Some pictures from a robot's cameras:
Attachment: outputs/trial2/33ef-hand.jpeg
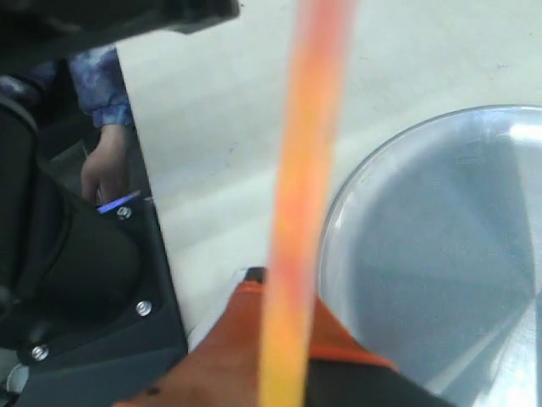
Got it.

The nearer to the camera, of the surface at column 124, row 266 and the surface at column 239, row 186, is the surface at column 124, row 266.
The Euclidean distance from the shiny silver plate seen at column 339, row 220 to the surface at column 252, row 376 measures 0.221 m.
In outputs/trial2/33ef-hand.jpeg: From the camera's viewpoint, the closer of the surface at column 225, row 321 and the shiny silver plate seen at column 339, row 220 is the surface at column 225, row 321.
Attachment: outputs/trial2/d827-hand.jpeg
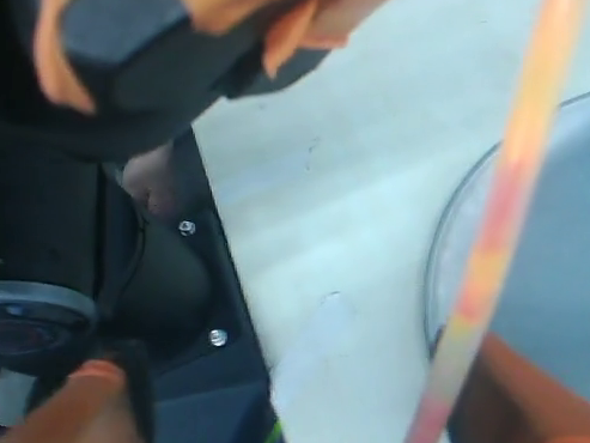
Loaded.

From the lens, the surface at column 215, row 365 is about 0.316 m away.
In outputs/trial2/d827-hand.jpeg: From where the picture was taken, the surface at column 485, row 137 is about 0.357 m away.
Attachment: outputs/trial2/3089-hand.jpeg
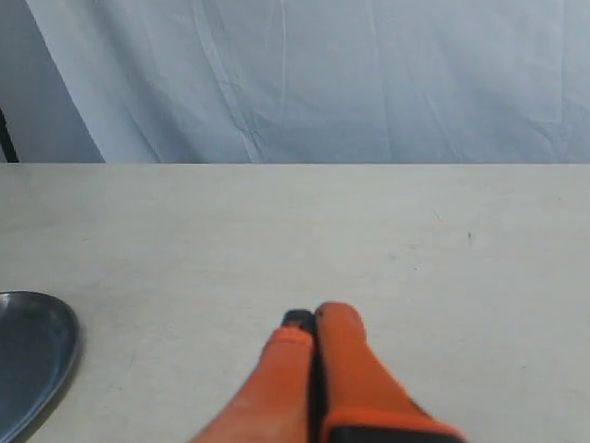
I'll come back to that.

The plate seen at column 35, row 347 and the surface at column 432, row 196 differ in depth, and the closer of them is the plate seen at column 35, row 347.
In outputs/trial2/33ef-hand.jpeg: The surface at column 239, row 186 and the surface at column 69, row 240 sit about 0.144 m from each other.
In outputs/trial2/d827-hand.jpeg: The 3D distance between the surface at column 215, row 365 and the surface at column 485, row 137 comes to 0.206 m.
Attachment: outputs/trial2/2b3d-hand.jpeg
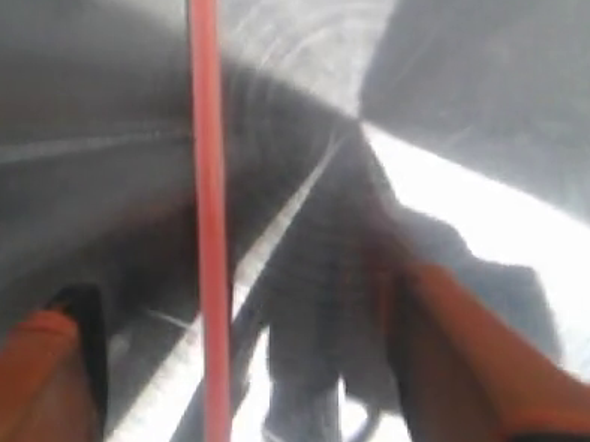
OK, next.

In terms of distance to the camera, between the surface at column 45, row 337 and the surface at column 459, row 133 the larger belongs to the surface at column 459, row 133.
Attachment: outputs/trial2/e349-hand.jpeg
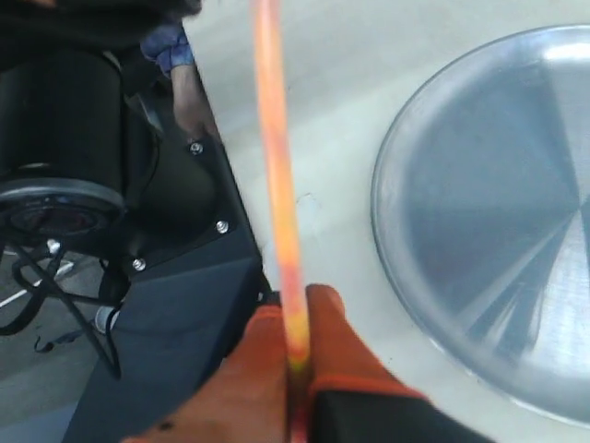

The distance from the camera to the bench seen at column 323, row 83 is 0.383 m.
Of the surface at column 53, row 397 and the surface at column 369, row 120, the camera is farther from the surface at column 53, row 397.
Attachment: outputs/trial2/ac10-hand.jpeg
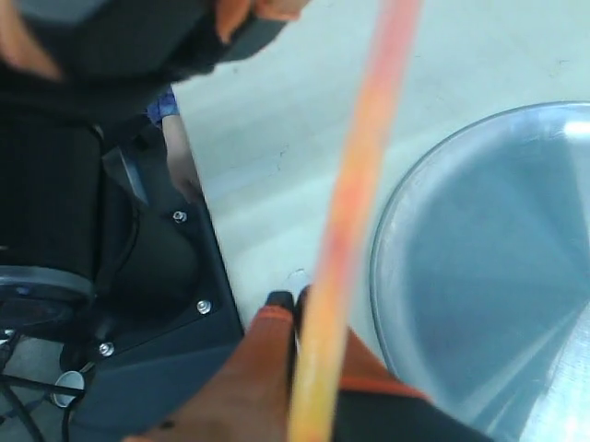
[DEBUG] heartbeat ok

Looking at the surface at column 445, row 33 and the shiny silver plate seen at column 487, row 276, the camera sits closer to the shiny silver plate seen at column 487, row 276.
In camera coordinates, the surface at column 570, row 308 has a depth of 0.273 m.
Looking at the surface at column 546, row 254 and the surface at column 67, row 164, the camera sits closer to the surface at column 67, row 164.
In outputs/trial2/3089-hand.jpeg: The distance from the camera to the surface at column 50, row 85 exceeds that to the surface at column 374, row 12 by 0.265 m.
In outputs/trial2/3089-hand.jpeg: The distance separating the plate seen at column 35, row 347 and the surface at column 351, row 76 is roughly 0.558 m.
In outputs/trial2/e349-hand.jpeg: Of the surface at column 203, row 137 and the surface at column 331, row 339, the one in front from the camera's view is the surface at column 331, row 339.
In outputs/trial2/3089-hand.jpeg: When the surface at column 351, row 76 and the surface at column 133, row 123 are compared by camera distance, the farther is the surface at column 133, row 123.
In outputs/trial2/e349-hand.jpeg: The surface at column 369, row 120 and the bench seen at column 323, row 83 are 0.055 m apart.
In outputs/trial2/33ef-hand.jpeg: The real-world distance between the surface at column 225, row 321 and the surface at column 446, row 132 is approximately 0.262 m.
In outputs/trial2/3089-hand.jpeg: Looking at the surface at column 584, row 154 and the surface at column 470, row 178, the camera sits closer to the surface at column 470, row 178.
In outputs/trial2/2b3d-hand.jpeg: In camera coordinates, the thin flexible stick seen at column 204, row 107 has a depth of 0.138 m.
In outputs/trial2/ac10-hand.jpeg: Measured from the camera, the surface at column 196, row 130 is 0.402 m away.
